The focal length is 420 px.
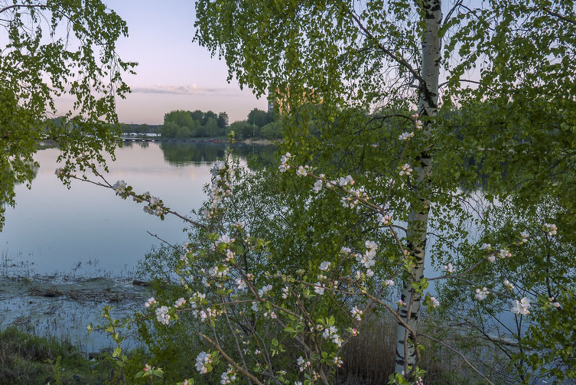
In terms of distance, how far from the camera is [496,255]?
11.8 feet

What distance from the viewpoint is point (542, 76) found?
4370 millimetres

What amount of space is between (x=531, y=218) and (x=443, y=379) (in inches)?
184

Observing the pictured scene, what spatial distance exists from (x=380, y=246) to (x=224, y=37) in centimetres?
402

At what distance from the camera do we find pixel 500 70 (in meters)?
4.46

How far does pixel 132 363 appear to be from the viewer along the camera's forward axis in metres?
4.79

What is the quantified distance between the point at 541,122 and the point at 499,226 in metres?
4.36

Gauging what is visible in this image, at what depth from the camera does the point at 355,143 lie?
5357 mm

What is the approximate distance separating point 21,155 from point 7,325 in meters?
8.67

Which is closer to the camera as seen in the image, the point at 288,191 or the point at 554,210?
the point at 288,191

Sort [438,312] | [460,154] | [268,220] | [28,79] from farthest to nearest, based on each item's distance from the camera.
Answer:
[268,220], [438,312], [28,79], [460,154]

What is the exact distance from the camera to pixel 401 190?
15.6 feet

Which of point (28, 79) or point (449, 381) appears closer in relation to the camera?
point (28, 79)

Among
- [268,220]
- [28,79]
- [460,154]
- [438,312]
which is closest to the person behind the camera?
[460,154]

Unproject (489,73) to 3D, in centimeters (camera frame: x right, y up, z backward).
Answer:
(190, 114, -446)

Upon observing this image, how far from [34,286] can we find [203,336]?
16.0 metres

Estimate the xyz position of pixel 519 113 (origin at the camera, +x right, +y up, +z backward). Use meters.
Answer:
(2.08, 0.71, -4.26)

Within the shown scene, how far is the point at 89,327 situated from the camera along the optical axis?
2913 millimetres

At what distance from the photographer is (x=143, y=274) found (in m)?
16.4

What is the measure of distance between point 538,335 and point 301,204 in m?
2.77

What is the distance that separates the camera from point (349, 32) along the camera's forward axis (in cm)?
492

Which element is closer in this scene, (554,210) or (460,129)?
(460,129)

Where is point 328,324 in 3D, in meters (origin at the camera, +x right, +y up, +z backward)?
(0.26, -0.91, -2.91)
